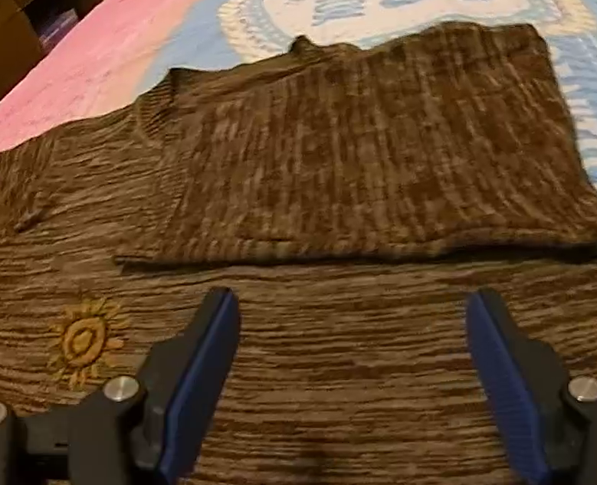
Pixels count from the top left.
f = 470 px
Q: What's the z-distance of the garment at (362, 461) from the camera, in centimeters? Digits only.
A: 14.0
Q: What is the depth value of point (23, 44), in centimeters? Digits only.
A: 137.4
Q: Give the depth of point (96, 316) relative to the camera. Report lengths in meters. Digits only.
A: 0.217
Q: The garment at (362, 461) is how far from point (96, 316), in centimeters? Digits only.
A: 14.5
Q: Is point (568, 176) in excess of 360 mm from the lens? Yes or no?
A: No.
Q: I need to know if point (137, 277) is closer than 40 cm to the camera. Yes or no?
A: Yes.
